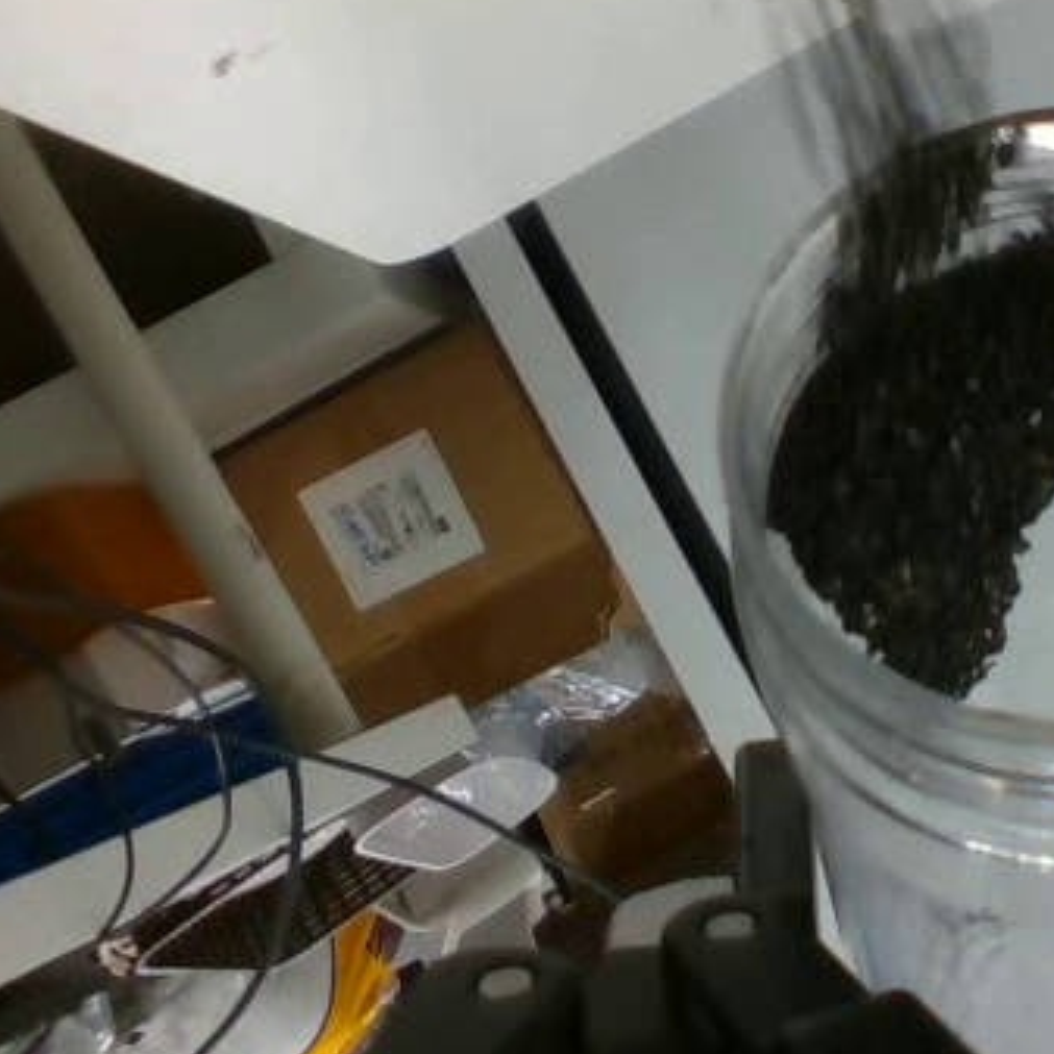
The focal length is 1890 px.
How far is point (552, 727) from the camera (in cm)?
145.8
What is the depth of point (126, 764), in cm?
125.9
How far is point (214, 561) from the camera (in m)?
1.115
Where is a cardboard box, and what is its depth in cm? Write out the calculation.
Location: (433, 545)
Opposite edges: (347, 385), (512, 683)
Size in the image = √((512 - 347)² + (683 - 385)²) = 341 px
True size ≈ 24.0 cm
Depth = focal length × true size / size in the image = 1890 × 24.0 / 341 = 133.0 cm
